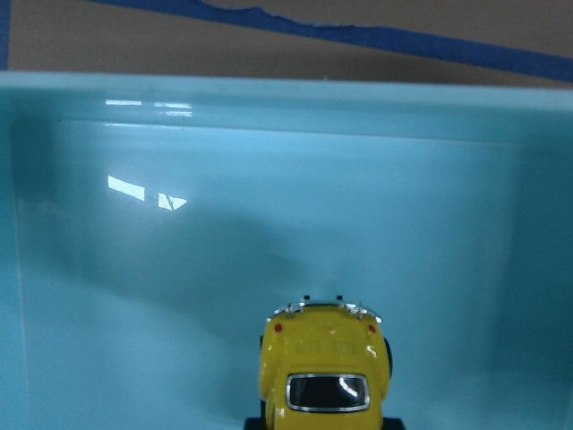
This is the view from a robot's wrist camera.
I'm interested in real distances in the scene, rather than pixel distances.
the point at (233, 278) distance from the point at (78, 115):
11 centimeters
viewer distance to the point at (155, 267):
22 centimeters
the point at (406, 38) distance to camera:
19 centimeters
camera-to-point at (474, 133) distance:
17 centimeters
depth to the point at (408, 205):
19 centimeters
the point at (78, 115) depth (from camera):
20 centimeters
